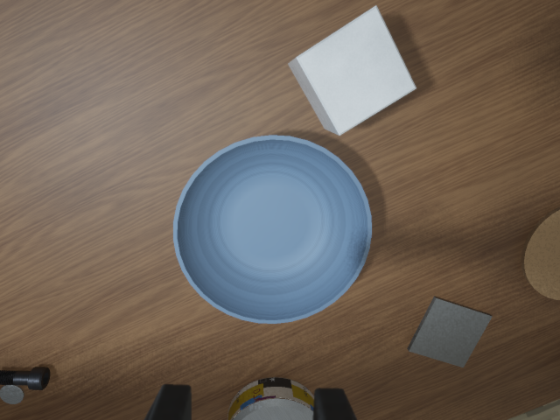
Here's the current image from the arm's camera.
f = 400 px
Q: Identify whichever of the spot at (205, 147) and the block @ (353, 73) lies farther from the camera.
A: The spot at (205, 147)
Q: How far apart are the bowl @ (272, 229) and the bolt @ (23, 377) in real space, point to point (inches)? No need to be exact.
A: Approx. 10 in
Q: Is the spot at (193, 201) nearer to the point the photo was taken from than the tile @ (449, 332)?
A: Yes
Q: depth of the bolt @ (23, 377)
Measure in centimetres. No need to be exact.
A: Approx. 33 cm
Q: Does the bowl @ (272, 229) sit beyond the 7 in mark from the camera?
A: Yes
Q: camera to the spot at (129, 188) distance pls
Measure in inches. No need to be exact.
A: Approx. 12 in
